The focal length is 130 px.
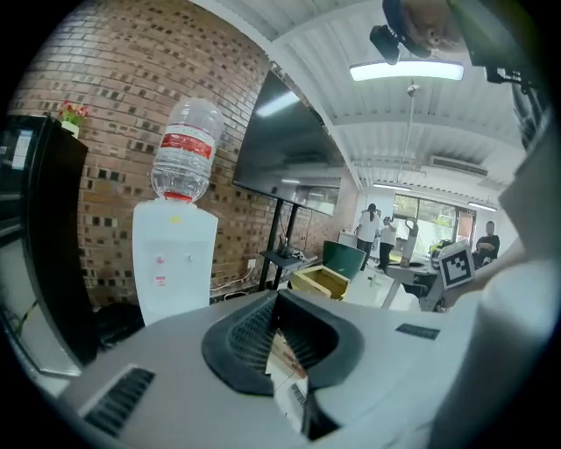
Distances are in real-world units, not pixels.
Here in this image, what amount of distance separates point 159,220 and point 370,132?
11.578 feet

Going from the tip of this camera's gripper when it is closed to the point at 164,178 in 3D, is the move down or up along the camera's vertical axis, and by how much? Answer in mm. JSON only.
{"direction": "up", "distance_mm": 215}

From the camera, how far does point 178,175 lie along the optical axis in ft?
1.345

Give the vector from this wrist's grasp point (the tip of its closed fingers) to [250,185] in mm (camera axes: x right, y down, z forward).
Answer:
(-162, -233, 527)

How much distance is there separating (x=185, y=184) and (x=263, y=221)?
34.91 inches

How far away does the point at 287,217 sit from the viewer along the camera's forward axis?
5.150 feet

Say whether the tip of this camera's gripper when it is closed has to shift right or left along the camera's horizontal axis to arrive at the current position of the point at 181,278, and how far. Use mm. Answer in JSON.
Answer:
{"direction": "left", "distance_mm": 413}

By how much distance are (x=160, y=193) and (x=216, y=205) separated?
491 mm

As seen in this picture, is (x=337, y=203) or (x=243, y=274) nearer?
(x=243, y=274)

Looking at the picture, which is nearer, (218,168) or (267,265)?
(218,168)

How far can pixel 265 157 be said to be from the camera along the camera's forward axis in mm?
659

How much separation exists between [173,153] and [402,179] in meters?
5.858

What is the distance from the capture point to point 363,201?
4.839 metres

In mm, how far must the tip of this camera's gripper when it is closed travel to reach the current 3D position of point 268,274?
1545

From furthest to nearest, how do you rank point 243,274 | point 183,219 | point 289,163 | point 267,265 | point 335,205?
1. point 335,205
2. point 243,274
3. point 267,265
4. point 289,163
5. point 183,219

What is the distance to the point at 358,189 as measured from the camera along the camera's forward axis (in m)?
4.775

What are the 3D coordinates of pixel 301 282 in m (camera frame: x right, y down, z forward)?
(0.142, 0.423, 0.858)

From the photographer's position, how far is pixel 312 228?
2.176 metres

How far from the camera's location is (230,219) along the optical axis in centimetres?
101.9

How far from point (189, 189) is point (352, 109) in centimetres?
282.0

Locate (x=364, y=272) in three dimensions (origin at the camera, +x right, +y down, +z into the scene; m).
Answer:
(2.115, 1.302, 2.946)

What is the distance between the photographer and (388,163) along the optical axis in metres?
2.929

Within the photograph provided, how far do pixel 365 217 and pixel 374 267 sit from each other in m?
1.751

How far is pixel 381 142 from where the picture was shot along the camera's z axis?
2.364 m

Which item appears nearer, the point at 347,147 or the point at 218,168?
the point at 218,168

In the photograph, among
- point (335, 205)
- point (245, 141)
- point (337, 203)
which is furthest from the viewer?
point (337, 203)

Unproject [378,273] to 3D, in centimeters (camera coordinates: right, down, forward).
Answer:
(259.0, 138.7, 295.5)
